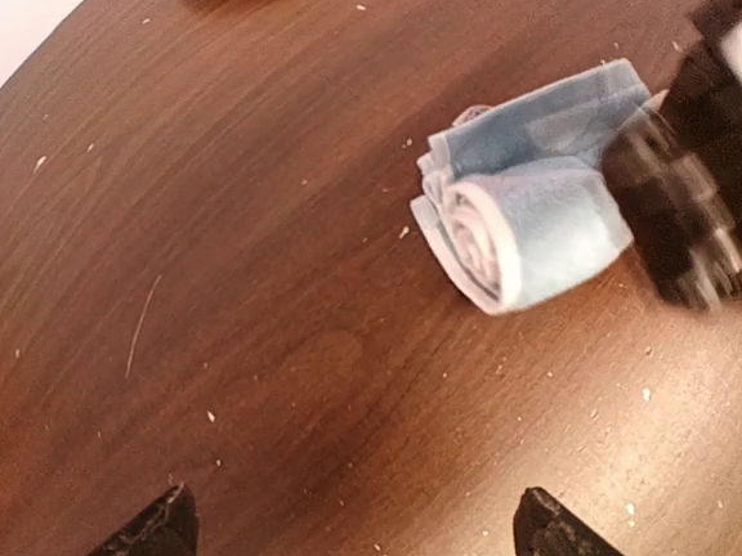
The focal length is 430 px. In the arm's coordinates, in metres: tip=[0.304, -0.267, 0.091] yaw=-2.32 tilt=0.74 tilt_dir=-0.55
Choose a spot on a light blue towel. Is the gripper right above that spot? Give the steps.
Light blue towel: pixel (518, 218)
Where the gripper would land: (390, 476)
Offset right in the picture: about 0.048 m
Offset up in the picture: about 0.083 m
Picture right, in the arm's axes = (cos(yaw), sin(yaw)) = (cos(-2.32), sin(-2.32)) = (-0.681, -0.732)
Picture up, in the arm's axes = (-sin(yaw), cos(yaw)) = (0.732, -0.681)
Move = offset right * picture right + offset up * picture up = 0.048 * (-0.681, -0.732) + 0.083 * (0.732, -0.681) = (0.028, -0.092) m
Goal = tip + move = (0.304, -0.267) + (0.028, -0.092) = (0.332, -0.359) m
Length of the move = sqrt(0.028^2 + (-0.092)^2) = 0.096 m
Lined up (within 0.02 m)? 0.096 >= 0.02, so no
